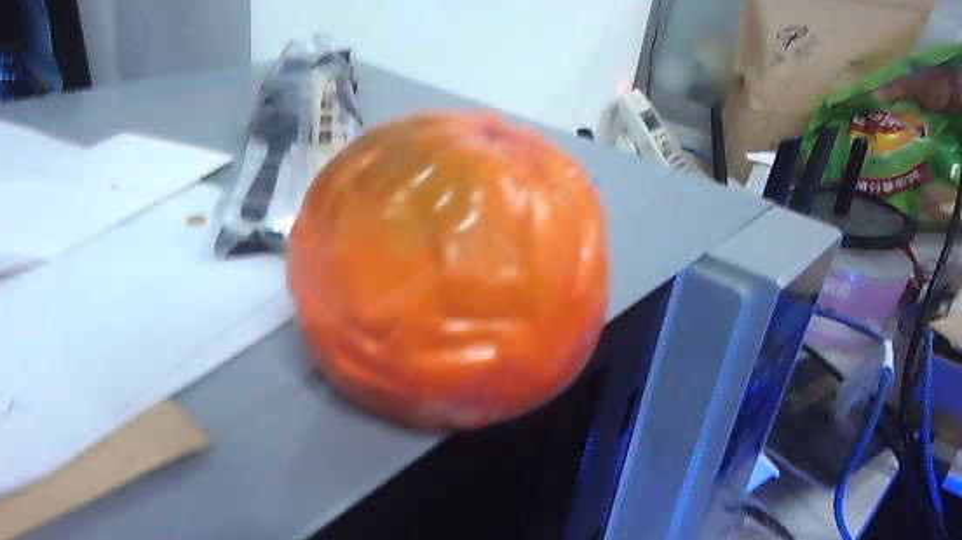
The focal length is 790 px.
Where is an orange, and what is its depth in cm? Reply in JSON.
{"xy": [447, 265], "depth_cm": 16.0}
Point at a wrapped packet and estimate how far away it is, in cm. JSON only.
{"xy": [283, 143], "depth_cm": 34.0}
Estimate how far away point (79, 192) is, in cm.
29.0
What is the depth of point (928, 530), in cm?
60.7
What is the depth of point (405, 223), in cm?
16.3
